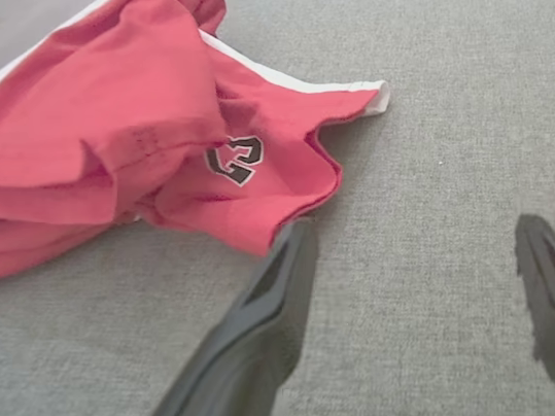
Say whether point (6, 396) is located less than 400 millimeters from the camera that shot this.

Yes.

distance from camera to point (399, 134) (millimeters)?

Roughly 220 millimeters.

Is point (459, 226) out past 300 millimeters from the camera?

No.

How far is point (514, 110) beyond point (525, 397) as seen from the camera (millimeters)?

Roughly 81 millimeters.

Kindly provide the distance between point (451, 243) and point (170, 151). Measure in millimeters.

Roughly 97 millimeters.

